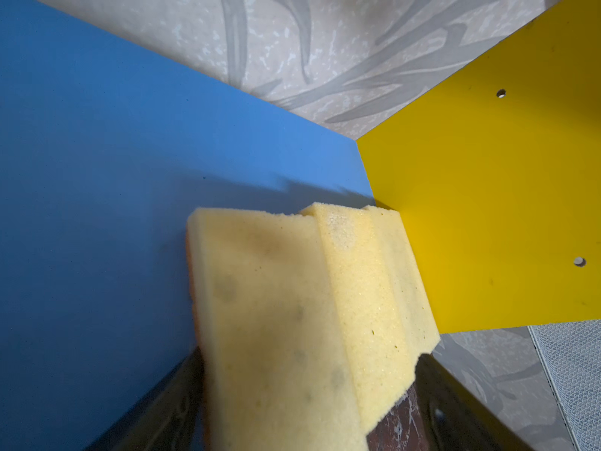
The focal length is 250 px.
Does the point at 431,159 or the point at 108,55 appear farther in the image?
the point at 431,159

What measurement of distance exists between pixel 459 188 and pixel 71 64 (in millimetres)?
259

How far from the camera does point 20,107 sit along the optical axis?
89mm

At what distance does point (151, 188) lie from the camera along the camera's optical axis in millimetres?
110

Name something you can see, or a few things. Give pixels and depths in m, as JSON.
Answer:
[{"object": "yellow side panel", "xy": [514, 195], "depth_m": 0.192}]

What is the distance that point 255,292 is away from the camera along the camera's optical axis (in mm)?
104

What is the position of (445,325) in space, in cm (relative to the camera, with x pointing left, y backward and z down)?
(-13.2, -22.6, 8.5)

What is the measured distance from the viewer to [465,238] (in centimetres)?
21.4

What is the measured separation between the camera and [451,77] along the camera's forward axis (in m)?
0.22

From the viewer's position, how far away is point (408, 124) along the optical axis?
24.5 cm

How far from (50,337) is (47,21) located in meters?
0.11

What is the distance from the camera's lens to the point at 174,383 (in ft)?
0.26

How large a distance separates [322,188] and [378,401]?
5.42 inches

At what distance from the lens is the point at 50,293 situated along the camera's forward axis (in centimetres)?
7.9

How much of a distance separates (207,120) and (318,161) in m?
0.10

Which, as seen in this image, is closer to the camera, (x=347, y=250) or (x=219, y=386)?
(x=219, y=386)

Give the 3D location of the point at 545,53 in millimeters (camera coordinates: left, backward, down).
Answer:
(-179, -179, -117)

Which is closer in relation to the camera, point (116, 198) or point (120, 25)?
point (116, 198)
